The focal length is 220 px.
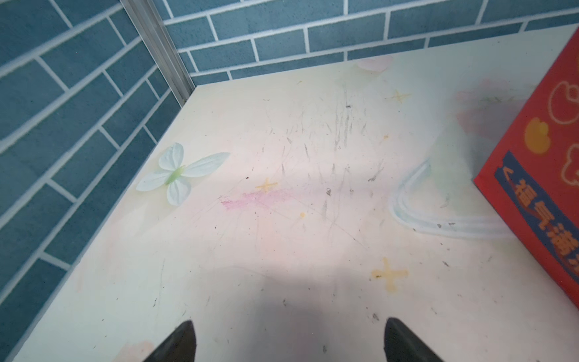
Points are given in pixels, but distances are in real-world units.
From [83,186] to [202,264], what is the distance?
0.224m

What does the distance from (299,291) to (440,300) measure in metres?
0.091

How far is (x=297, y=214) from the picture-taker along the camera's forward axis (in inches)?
7.97

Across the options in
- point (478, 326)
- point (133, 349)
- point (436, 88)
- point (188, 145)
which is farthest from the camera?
point (188, 145)

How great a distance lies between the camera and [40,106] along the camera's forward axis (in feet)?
0.842

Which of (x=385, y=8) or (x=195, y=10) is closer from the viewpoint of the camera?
(x=385, y=8)

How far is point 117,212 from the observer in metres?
0.260

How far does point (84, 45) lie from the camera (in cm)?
31.0

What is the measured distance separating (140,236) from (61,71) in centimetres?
22.2

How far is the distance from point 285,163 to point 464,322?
190mm

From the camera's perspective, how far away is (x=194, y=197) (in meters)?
0.247

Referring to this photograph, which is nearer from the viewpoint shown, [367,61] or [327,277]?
[327,277]

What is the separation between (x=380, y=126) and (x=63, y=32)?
1.293 ft

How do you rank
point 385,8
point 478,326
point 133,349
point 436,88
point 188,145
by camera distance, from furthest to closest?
point 385,8
point 188,145
point 436,88
point 133,349
point 478,326

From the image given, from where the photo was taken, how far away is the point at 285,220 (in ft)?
0.658

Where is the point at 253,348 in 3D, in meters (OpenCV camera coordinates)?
(-0.024, 0.103, 0.139)

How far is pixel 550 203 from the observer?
13.0 centimetres

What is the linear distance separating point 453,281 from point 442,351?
4.2 cm

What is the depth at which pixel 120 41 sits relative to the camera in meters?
0.360

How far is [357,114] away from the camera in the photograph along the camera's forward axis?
279 millimetres

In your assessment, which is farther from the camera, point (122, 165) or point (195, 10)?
point (195, 10)

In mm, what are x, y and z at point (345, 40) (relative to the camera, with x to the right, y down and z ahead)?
(89, -210, 379)

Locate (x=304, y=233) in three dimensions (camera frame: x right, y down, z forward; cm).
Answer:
(1.2, 4.3, 18.9)
